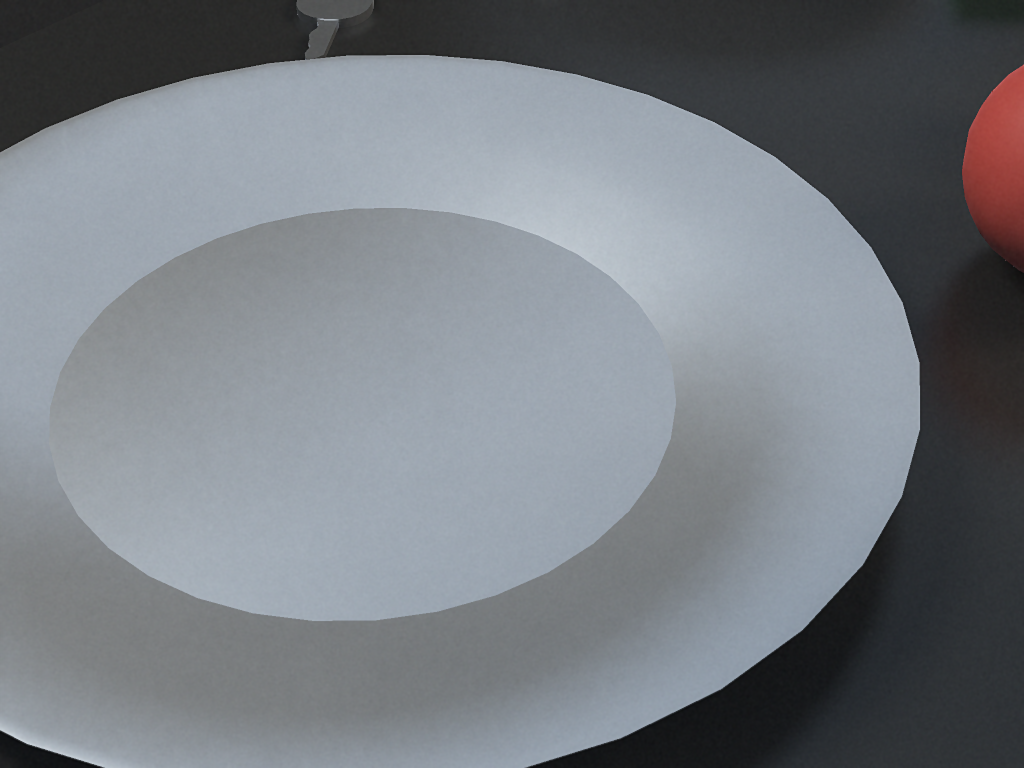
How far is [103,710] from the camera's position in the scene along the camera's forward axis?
325mm

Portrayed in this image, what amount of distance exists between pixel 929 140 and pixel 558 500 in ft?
0.598

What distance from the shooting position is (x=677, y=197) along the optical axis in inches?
17.89

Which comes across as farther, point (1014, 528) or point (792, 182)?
point (792, 182)

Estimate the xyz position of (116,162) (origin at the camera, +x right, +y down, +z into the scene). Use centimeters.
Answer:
(-10.4, -5.8, 46.5)

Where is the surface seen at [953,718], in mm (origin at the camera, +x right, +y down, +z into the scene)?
(86, 65, 343)

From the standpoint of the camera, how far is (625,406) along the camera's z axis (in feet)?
1.332

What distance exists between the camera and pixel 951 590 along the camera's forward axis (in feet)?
1.207

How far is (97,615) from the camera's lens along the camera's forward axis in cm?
35.1

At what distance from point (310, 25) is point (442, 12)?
0.041 metres

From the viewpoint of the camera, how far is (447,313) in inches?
17.03

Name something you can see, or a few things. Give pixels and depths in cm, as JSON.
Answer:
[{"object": "plate", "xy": [420, 416], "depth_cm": 40.4}]

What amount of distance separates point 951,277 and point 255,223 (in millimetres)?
180

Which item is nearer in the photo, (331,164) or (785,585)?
(785,585)

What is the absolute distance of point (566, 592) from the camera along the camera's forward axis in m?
0.359

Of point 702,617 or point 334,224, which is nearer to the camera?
point 702,617

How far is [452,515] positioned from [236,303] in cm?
9.2

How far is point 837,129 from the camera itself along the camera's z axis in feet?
1.645
